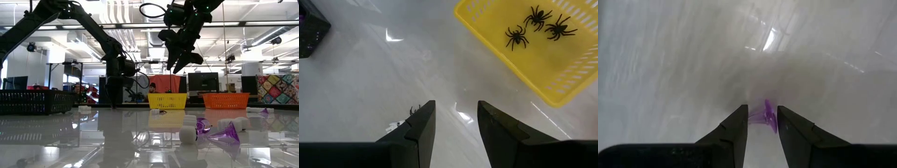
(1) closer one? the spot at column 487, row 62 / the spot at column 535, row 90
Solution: the spot at column 535, row 90
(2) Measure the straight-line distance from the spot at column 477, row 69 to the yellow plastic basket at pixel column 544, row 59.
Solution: around 8.5cm
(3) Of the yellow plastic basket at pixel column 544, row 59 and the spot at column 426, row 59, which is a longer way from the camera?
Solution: the spot at column 426, row 59
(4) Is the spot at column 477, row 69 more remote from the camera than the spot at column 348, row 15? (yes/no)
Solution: no
